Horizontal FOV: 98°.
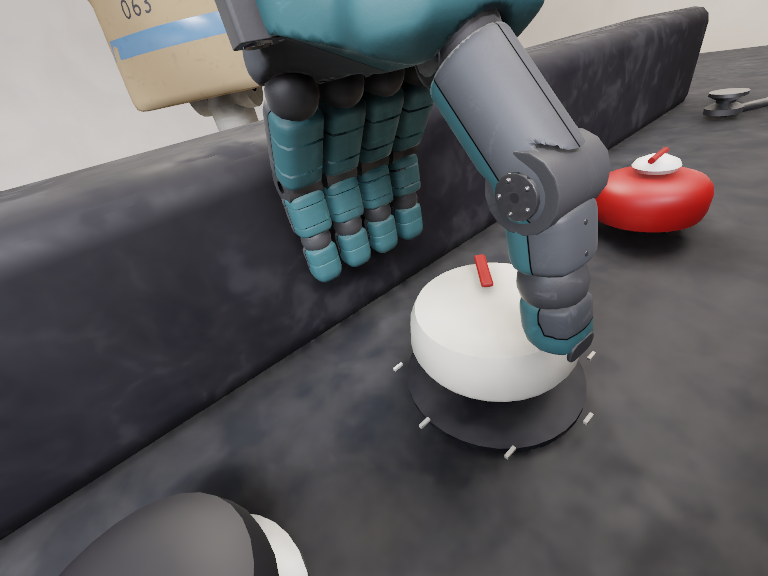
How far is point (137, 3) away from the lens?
606 millimetres

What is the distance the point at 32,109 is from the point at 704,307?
3.220m

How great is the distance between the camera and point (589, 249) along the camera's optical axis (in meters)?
0.129

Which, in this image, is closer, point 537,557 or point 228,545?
point 228,545

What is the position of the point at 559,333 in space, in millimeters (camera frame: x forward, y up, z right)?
(142, -19, 74)

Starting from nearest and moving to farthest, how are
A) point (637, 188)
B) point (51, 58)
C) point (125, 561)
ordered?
point (125, 561)
point (637, 188)
point (51, 58)

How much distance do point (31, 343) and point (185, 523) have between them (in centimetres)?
13.8

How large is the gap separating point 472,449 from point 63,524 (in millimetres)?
269

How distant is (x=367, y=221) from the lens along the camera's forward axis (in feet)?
0.906

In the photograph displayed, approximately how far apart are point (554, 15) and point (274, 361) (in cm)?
300.7

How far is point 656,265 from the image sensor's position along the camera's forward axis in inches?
12.66

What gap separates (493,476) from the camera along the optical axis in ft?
0.639

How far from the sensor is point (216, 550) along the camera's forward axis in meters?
0.136

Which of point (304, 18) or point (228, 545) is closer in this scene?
point (304, 18)

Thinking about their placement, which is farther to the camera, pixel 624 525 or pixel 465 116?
pixel 624 525

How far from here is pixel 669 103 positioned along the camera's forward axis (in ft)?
2.296

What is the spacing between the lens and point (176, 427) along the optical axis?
0.267 m

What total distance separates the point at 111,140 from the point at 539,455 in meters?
3.138

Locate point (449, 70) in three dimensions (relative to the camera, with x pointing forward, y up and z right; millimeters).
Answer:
(120, 78, 23)

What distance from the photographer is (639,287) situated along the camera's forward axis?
0.301m

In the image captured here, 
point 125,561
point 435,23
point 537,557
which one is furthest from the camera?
point 537,557

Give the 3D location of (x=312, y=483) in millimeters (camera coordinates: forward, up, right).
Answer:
(211, -123, -45)

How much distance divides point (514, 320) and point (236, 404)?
0.226 metres
